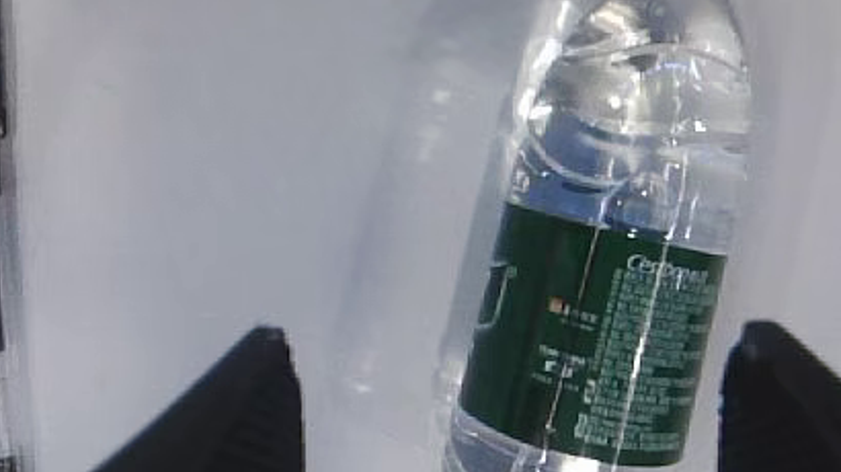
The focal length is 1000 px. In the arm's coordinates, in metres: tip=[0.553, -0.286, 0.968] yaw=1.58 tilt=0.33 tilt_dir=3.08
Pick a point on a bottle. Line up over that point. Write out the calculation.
Bottle: at (616, 245)
Where the gripper would land: (482, 169)
Gap right in the image ≈ 0.031 m
Gap up in the image ≈ -0.011 m
Image right, in the arm's axes = (cos(yaw), sin(yaw)) = (cos(1.58), sin(1.58)) = (-0.009, 1.000)
Image up, in the arm's axes = (-sin(yaw), cos(yaw)) = (-1.000, -0.009)
Move = gap right × image right + gap up × image up = 0.031 × (-0.009, 1.000) + (-0.011) × (-1.000, -0.009) = (0.011, 0.031) m
New position = tip + move = (0.553, -0.286) + (0.011, 0.031) = (0.564, -0.255) m
Length of the move = √(0.011² + 0.031²) = 0.033 m
Lined up before the move (within 0.02 m)? 0.033 ≥ 0.02, so no
